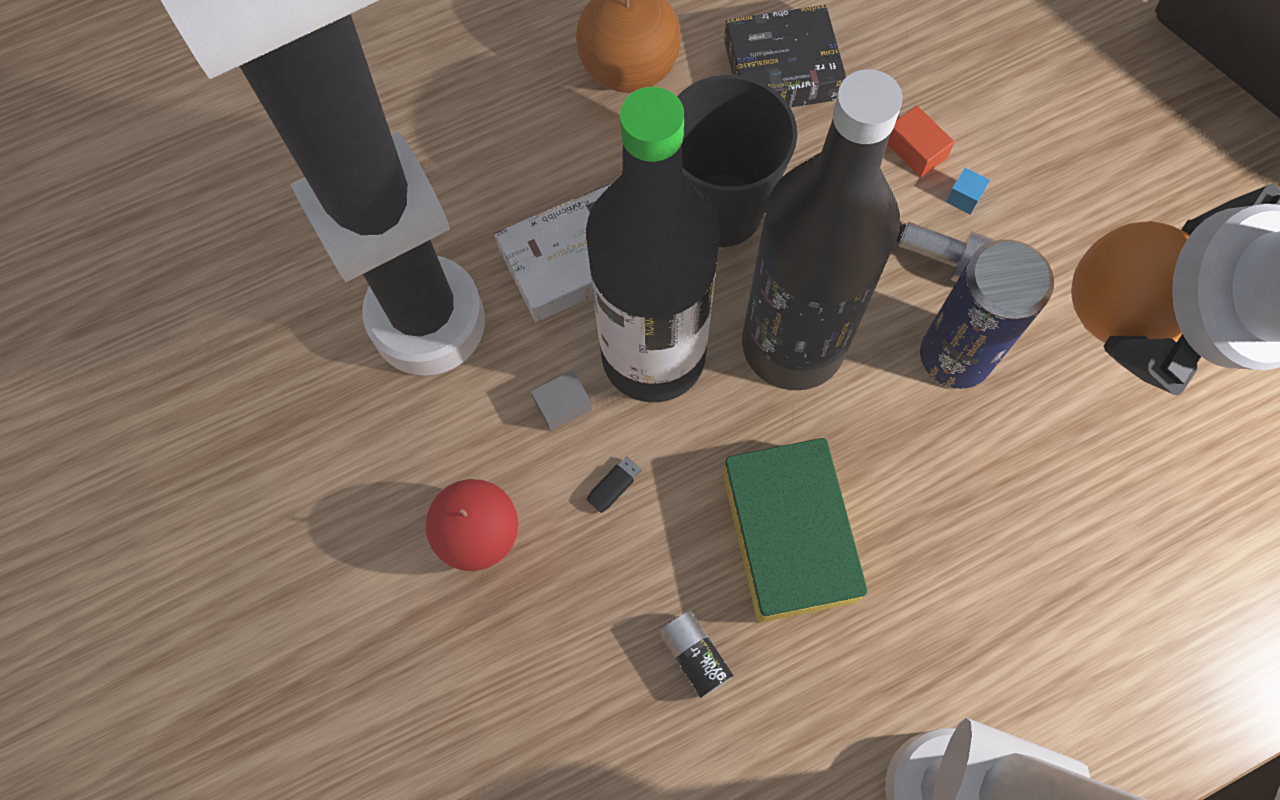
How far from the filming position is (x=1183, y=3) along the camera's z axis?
0.838 meters

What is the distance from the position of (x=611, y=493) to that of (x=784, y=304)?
7.27 inches

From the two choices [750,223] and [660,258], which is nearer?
[660,258]

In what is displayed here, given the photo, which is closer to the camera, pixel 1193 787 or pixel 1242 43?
pixel 1193 787

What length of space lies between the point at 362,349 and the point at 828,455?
34.4 centimetres

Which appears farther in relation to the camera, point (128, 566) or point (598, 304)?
point (128, 566)

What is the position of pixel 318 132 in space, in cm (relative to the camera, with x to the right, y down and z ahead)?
(-13.8, -11.5, 47.1)

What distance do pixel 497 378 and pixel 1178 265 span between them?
44.7 cm

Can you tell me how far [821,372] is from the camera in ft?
2.485

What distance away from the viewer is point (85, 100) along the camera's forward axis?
87.5 centimetres

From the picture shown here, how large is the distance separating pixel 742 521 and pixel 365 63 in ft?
1.263

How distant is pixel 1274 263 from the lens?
0.512 meters

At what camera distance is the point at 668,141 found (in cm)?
51.0

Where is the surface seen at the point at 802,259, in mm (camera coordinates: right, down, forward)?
(90, -78, 607)

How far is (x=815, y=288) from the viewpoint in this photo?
626mm

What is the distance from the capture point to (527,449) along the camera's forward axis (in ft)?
2.536

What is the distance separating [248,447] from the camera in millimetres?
776
